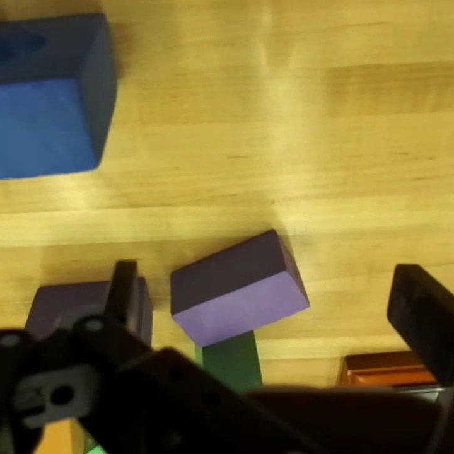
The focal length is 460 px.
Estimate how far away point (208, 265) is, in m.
0.297
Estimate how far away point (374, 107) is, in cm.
23.7
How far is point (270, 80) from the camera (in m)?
0.227
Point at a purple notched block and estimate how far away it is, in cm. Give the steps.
Pixel: (237, 291)
Opposite edges: (218, 253), (250, 330)
Size in the image = sqrt((250 - 218)^2 + (330 - 253)^2) = 83 px
Actual size ≈ 5.2 cm
Distance from the camera = focal length * actual size / size in the image = 460 * 5.2 / 83 = 28.8 cm
